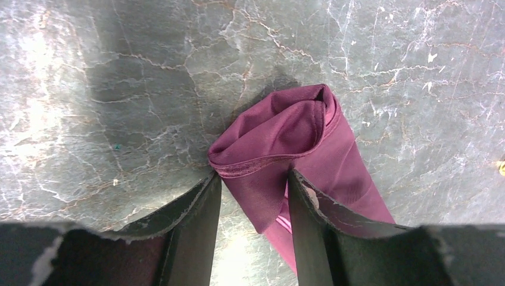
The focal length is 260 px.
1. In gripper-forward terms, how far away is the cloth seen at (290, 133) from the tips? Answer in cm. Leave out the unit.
1.9
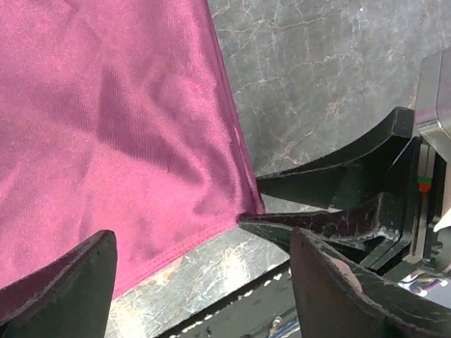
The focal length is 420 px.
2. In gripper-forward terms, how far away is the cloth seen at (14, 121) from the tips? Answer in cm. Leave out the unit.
8.0
